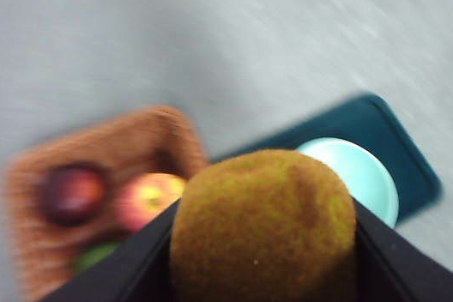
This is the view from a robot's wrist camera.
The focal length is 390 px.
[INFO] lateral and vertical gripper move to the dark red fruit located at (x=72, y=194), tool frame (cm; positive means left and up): +18.8, -13.6
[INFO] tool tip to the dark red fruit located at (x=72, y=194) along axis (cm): 22.5
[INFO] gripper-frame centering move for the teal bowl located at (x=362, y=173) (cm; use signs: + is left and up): -11.3, -15.4
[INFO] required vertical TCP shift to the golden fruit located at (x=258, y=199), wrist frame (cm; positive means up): +2.1
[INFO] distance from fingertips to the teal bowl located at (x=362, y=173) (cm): 35.2
